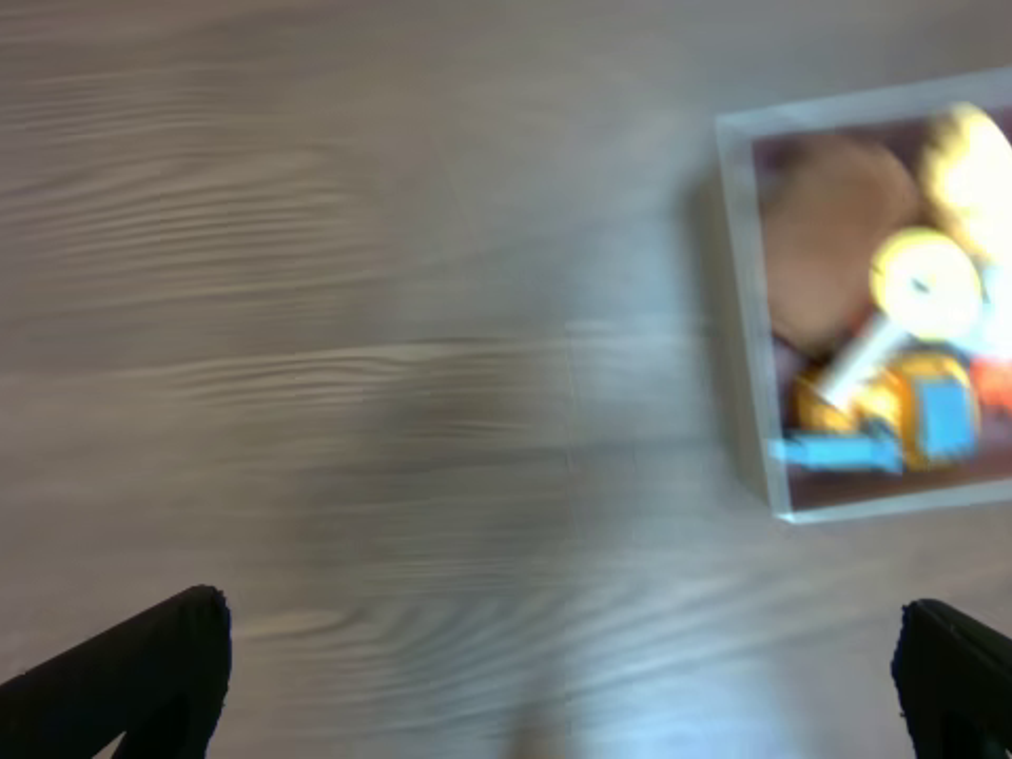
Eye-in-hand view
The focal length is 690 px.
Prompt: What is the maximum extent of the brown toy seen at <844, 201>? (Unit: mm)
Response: 104 millimeters

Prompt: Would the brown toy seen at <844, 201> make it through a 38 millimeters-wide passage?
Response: no

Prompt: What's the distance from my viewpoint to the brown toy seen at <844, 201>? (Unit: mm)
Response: 337 millimeters

